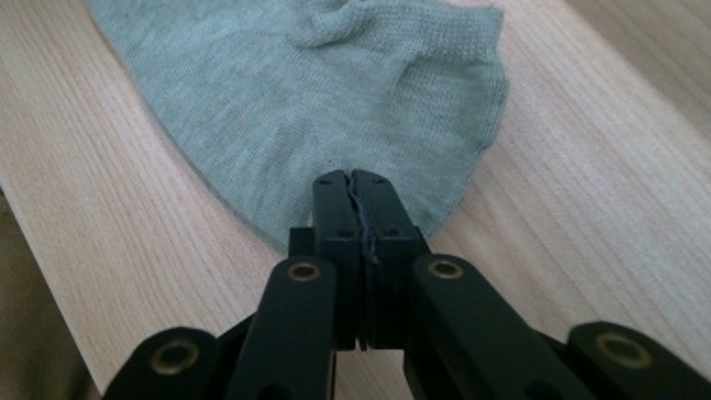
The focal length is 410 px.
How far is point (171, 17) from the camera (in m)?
0.135
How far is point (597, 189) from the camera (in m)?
0.104
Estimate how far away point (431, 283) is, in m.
0.063
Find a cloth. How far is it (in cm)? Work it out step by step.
Pixel: (313, 71)
Edge pixels: (146, 100), (504, 100)
Apparent size = 504 − 146 = 358 px
Real size ≈ 10.7 cm
Distance from the camera = focal length × real size ÷ apparent size = 410 × 10.7 ÷ 358 = 12.3 cm
